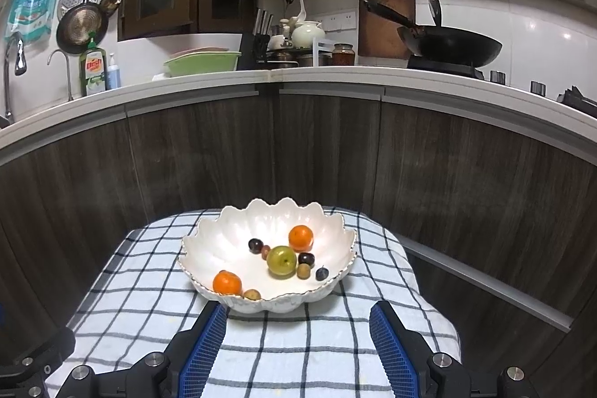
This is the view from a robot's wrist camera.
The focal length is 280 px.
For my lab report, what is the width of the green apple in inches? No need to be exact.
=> 2
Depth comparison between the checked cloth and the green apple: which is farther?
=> green apple
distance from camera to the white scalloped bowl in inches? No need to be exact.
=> 20
